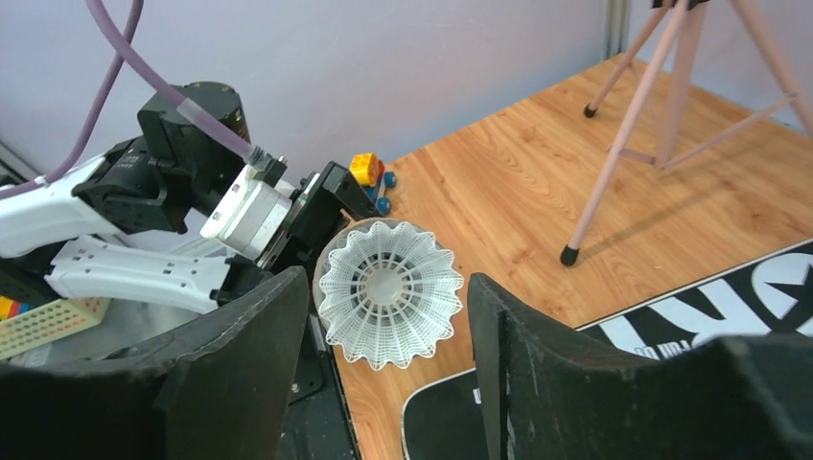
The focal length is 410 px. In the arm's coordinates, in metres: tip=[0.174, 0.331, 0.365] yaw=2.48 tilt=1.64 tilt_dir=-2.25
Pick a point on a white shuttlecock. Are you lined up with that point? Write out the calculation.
White shuttlecock: at (390, 282)
Where the gripper would land, going straight down: (423, 349)
Gap right in the image ~ -0.014 m
Gap up in the image ~ 0.034 m
Image right, in the arm's axes = (cos(yaw), sin(yaw)) = (cos(2.48), sin(2.48)) = (-0.789, 0.614)
Image up, in the arm's axes = (-sin(yaw), cos(yaw)) = (-0.614, -0.789)
Move = gap right * image right + gap up * image up = -0.014 * (-0.789, 0.614) + 0.034 * (-0.614, -0.789) = (-0.010, -0.035) m
Goal = tip + move = (0.174, 0.331) + (-0.010, -0.035) = (0.164, 0.296) m
Distance to move = sqrt((-0.010)**2 + (-0.035)**2) = 0.036 m
Lined up (within 0.02 m)? 0.036 >= 0.02, so no
